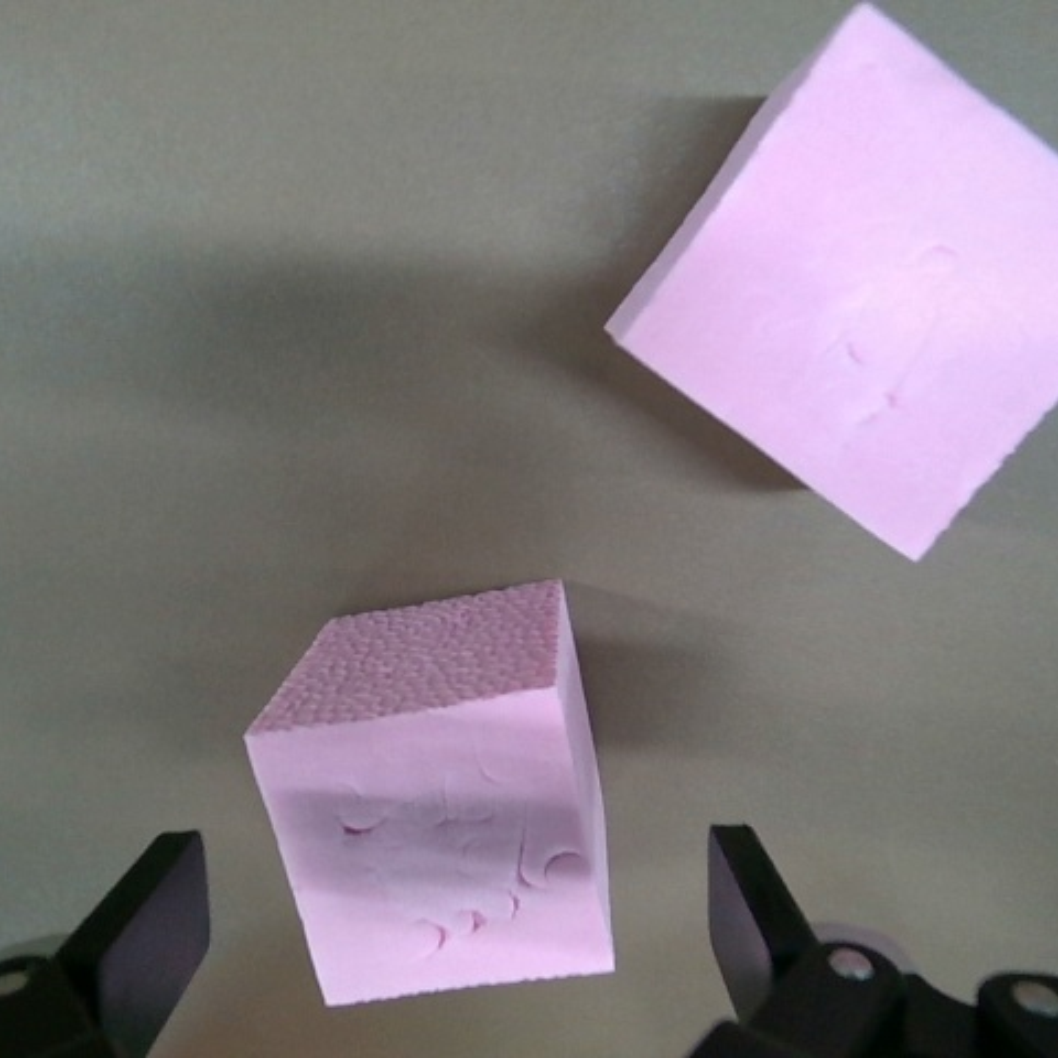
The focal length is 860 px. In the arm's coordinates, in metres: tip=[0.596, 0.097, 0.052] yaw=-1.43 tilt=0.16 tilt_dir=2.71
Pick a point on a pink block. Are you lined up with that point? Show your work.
Pink block: pixel (446, 805)
Going straight down, the gripper lands at: (458, 843)
Gap right in the picture: about -0.002 m
Gap up in the picture: about 0.009 m
Picture right, in the arm's axes = (cos(yaw), sin(yaw)) = (cos(-1.43), sin(-1.43)) = (0.140, -0.990)
Picture up, in the arm's axes = (-sin(yaw), cos(yaw)) = (0.990, 0.140)
Move = gap right * picture right + gap up * picture up = -0.002 * (0.140, -0.990) + 0.009 * (0.990, 0.140) = (0.009, 0.003) m
Goal = tip + move = (0.596, 0.097) + (0.009, 0.003) = (0.605, 0.100) m
Distance to move = sqrt(0.009^2 + 0.003^2) = 0.009 m
Lined up (within 0.02 m)? 0.009 < 0.02, so yes
